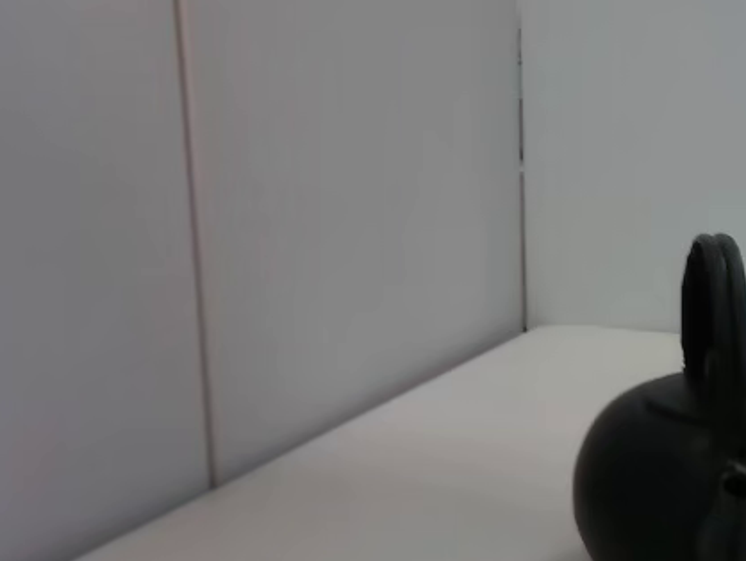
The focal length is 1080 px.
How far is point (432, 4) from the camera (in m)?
0.798
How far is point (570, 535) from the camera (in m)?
0.540
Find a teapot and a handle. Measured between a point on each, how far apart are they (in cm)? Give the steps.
Teapot: at (734, 488), depth ≈ 41.3 cm
Handle: at (712, 293), depth ≈ 41.1 cm
Gap across the image ≈ 7.4 cm
Depth gap = 41.3 - 41.1 = 0.2 cm
Distance = sqrt(gap across the image^2 + depth gap^2) = sqrt(7.4^2 + 0.2^2) = 7.4 cm
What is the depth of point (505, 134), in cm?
91.7
